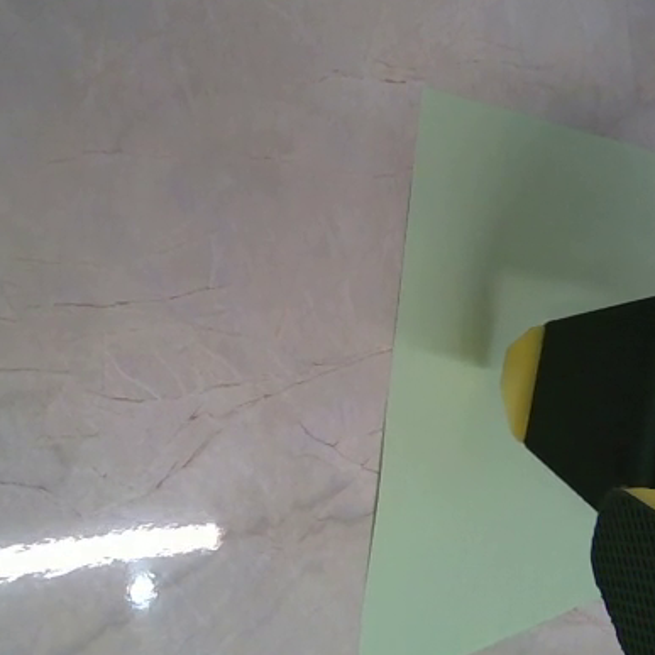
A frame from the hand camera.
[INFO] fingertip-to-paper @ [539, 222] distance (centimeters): 18.5
